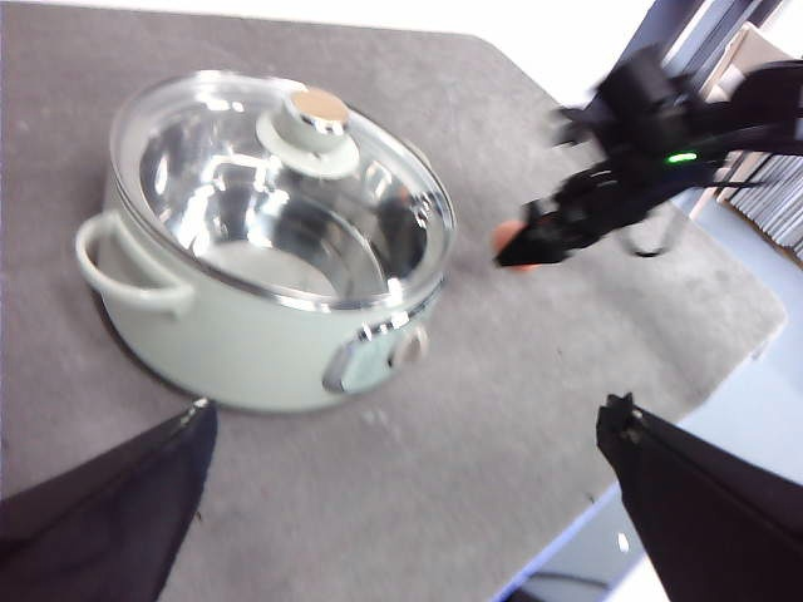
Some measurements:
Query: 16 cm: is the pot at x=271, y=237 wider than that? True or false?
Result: True.
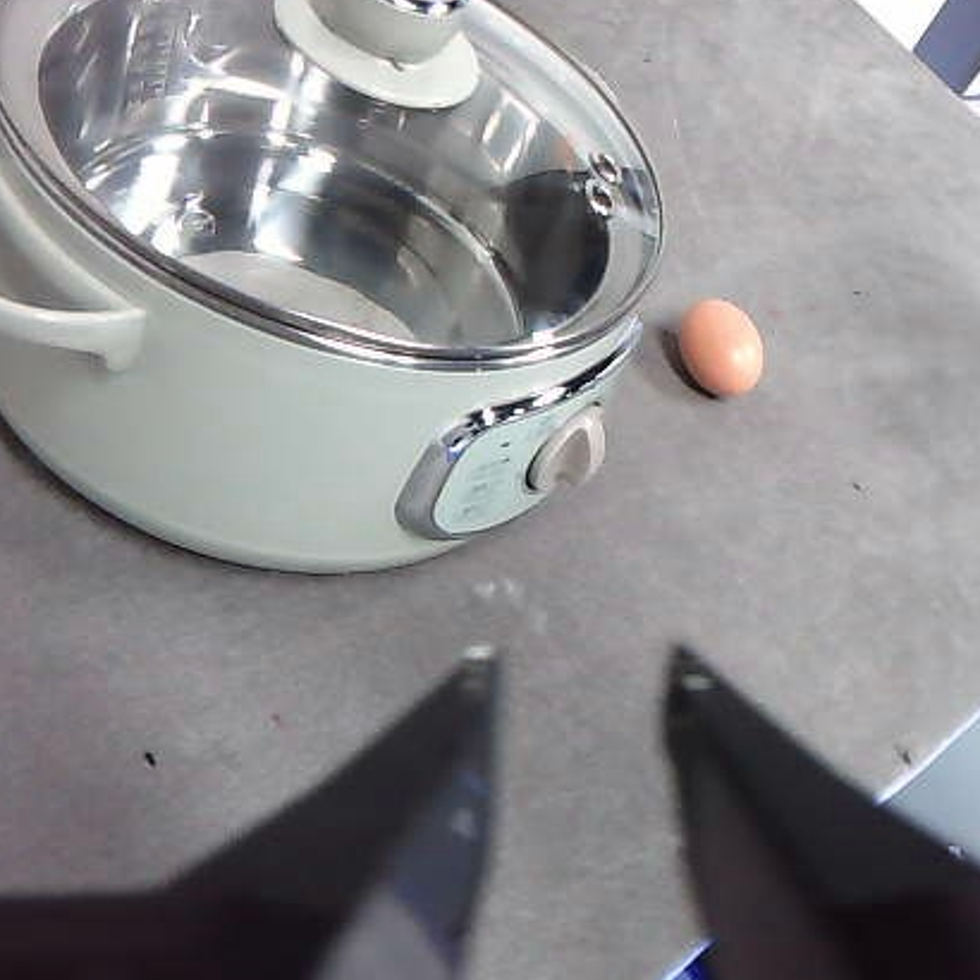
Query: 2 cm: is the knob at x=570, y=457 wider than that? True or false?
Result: True.
